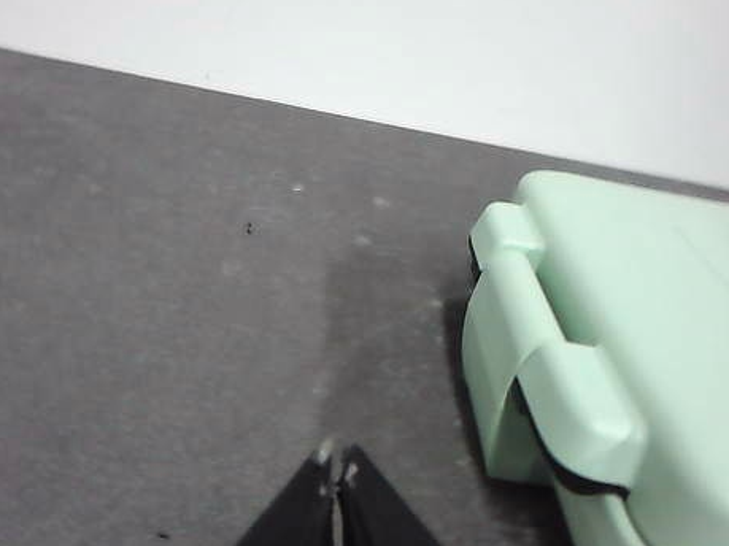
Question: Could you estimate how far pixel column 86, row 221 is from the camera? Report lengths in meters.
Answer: 0.42

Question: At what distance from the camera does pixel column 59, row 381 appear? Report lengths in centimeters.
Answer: 30

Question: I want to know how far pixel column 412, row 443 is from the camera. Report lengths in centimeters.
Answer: 32

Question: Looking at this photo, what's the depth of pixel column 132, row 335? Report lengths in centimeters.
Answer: 34

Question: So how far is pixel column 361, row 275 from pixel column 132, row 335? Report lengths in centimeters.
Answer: 15

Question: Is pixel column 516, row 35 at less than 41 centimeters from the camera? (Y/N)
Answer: N.

